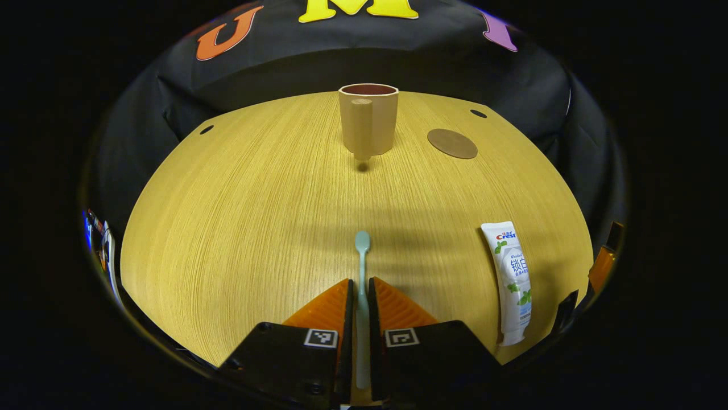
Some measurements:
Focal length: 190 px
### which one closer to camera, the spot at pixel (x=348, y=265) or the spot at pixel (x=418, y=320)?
the spot at pixel (x=418, y=320)

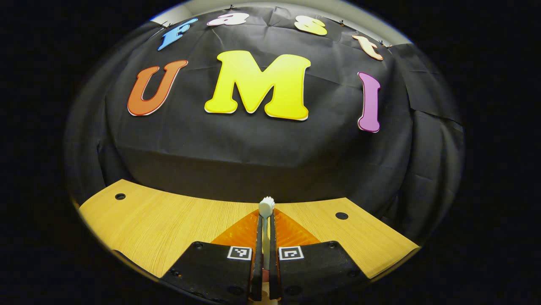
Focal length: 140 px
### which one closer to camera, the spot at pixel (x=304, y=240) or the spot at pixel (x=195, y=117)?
the spot at pixel (x=304, y=240)

